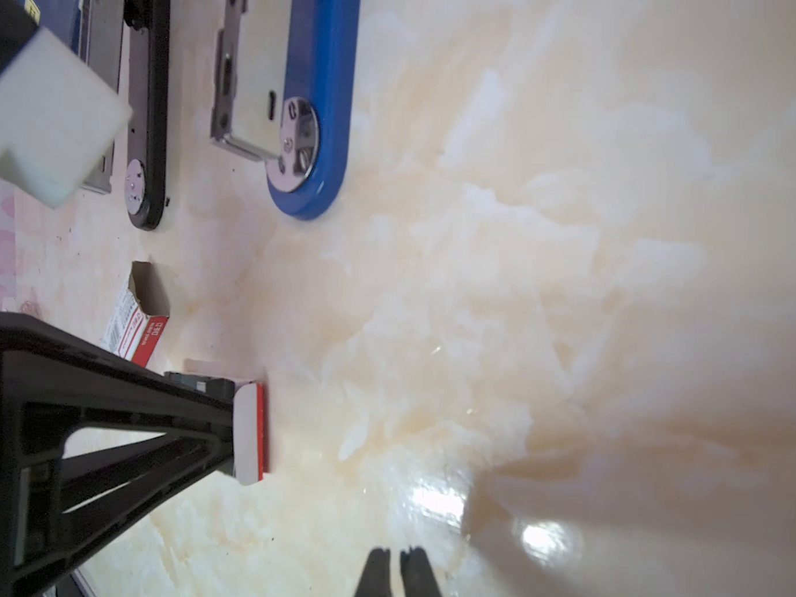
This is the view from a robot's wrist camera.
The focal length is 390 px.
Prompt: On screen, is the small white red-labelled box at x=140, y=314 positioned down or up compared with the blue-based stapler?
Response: Down.

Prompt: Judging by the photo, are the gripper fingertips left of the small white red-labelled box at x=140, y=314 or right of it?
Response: Right.

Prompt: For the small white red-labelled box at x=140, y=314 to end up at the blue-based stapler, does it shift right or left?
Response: Right.

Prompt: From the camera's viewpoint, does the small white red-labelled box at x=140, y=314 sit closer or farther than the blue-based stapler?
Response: Farther.

